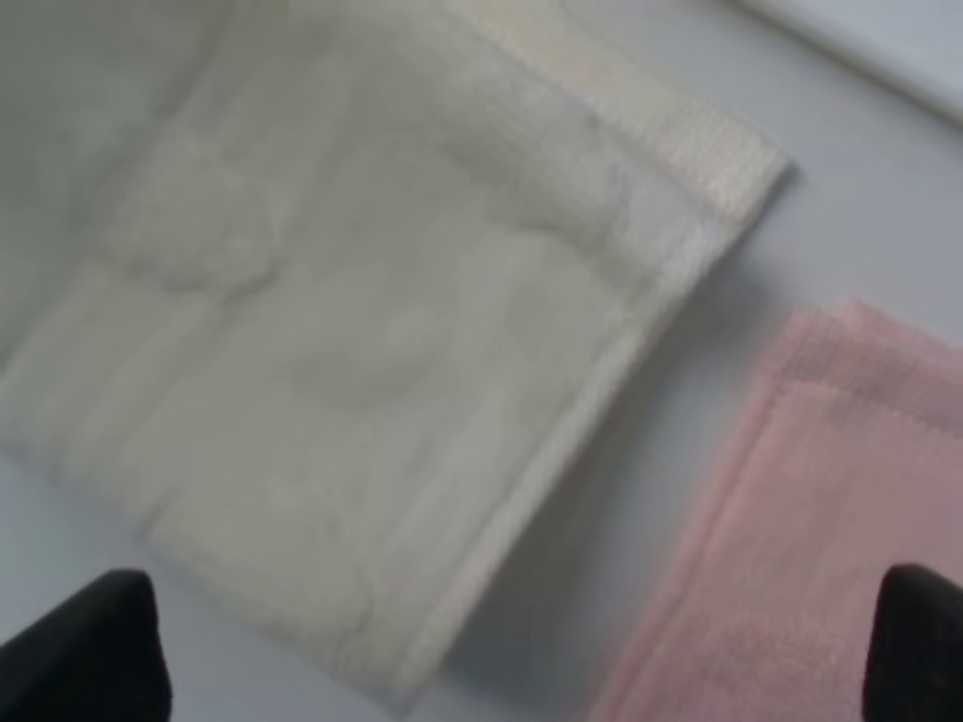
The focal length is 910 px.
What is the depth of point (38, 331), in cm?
18.4
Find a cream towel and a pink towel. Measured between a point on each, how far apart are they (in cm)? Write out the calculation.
Cream towel: at (376, 277), depth ≈ 18.2 cm
Pink towel: at (837, 488), depth ≈ 18.1 cm
Offset across the image ≈ 10.0 cm
Depth offset = 18.2 − 18.1 = 0.1 cm
Total distance = √(offset across the image² + depth offset²) = √(10.0² + 0.1²) = 10.0 cm
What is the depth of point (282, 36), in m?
0.178
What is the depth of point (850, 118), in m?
0.172
